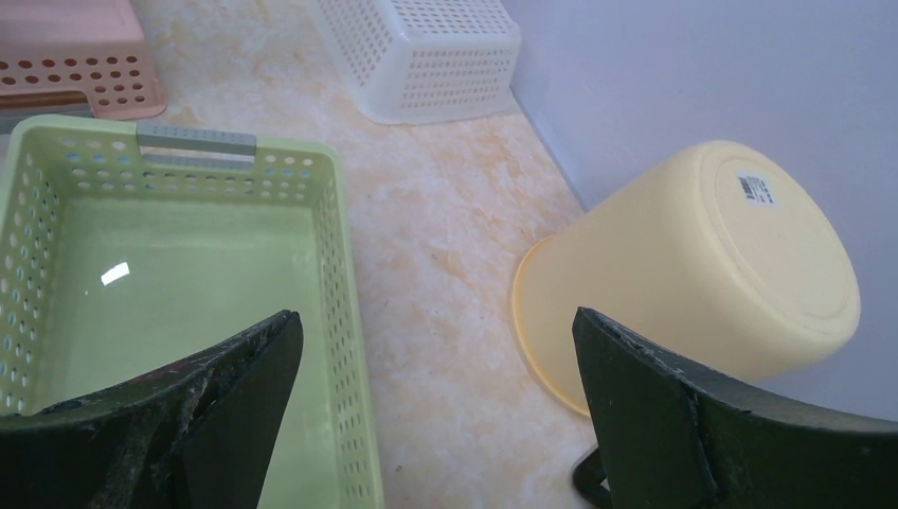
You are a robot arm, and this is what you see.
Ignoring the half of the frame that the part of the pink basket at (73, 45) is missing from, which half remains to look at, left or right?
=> left
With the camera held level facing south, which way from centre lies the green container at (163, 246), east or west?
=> east
